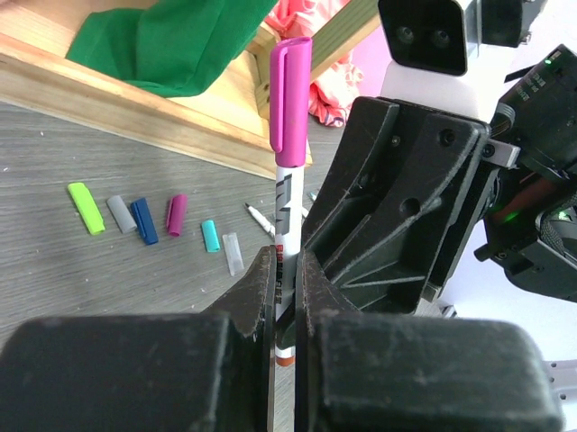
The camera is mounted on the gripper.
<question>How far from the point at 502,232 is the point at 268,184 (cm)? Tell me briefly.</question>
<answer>Somewhere around 28.2 cm.</answer>
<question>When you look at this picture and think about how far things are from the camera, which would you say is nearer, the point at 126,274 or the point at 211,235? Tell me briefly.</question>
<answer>The point at 126,274, I think.</answer>
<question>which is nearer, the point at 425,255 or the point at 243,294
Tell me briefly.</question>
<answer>The point at 243,294 sits closer.</answer>
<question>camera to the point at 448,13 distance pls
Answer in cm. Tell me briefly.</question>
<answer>The depth is 14.1 cm.</answer>
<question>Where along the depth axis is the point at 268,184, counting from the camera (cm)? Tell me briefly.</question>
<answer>About 45.5 cm from the camera.</answer>
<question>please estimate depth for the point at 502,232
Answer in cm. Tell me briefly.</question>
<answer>Approximately 23.8 cm.</answer>
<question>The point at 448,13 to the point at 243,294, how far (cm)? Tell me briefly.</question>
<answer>I'd say 13.6 cm.</answer>
